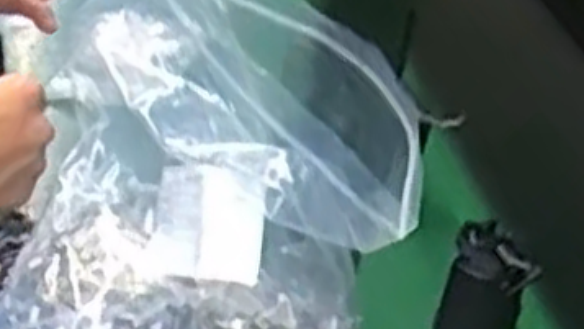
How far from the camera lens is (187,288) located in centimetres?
51.2

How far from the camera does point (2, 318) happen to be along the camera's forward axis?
1.769 feet

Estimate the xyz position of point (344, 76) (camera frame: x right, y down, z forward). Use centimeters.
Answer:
(2.3, -3.9, 52.8)

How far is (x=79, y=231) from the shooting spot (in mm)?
552

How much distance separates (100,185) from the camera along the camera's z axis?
0.564 meters

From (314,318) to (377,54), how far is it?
0.129 metres

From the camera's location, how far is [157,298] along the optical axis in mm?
512

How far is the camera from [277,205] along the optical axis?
19.74 inches

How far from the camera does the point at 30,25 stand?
2.412 feet

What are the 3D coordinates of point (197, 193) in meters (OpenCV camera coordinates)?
(-0.042, 0.013, 0.517)

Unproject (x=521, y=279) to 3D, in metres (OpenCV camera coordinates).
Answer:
(0.124, 0.063, 0.640)

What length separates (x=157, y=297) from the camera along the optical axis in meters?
0.513

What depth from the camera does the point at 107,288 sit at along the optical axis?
1.703 ft
